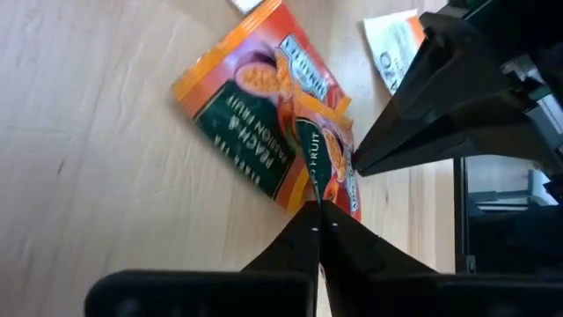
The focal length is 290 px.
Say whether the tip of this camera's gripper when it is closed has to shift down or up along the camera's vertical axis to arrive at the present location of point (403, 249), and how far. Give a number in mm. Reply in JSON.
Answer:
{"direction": "down", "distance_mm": 40}

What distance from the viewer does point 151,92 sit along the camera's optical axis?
0.089 metres

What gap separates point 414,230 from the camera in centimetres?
20.3

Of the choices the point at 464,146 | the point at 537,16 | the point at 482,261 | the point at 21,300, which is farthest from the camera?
the point at 482,261

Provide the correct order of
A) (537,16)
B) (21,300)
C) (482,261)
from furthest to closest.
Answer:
(482,261) → (537,16) → (21,300)

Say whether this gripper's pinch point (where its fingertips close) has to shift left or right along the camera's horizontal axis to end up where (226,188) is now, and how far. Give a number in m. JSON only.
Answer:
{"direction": "left", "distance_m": 0.031}

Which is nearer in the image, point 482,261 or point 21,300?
point 21,300

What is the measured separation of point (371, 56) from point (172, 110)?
0.136 meters

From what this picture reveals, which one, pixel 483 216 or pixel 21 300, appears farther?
pixel 483 216

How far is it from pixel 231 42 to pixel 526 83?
4.36 inches

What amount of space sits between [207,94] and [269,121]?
27 millimetres

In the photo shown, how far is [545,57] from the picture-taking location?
0.317 feet

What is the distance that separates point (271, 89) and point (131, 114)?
5.3 cm

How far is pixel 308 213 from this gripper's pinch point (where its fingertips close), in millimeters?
22

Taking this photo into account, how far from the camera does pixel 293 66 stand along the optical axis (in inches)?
4.97

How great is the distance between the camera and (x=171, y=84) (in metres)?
0.094

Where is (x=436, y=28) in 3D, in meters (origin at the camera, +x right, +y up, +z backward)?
(0.062, 0.054, -0.115)

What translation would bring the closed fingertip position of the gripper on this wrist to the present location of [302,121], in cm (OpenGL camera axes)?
(-0.3, 3.6, -0.8)

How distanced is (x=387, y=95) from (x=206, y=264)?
0.505ft

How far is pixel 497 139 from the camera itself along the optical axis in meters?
0.115

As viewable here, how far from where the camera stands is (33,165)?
6.9 centimetres

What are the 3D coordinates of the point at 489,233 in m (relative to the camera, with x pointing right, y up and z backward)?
(0.204, -0.072, -0.279)

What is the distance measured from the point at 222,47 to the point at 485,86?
96mm

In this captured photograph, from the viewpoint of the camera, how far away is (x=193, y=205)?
9.5cm

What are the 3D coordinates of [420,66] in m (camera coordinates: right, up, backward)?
(0.064, 0.044, -0.133)

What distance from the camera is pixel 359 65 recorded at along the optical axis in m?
0.169

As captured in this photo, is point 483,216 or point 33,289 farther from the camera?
point 483,216
